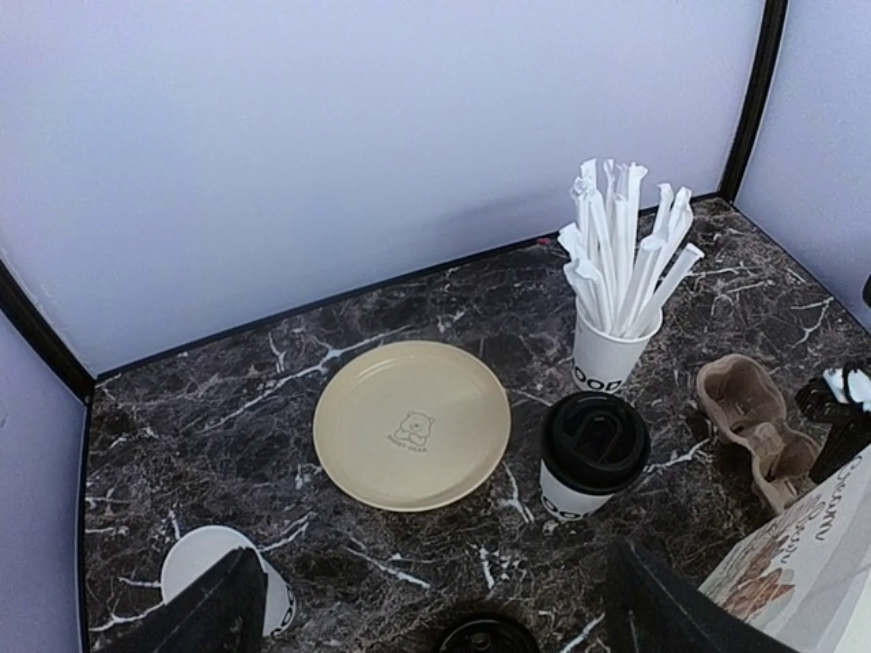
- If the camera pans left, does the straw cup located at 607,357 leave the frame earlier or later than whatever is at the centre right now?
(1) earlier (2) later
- (1) earlier
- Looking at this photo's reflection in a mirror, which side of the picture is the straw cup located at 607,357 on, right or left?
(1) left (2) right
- (1) left
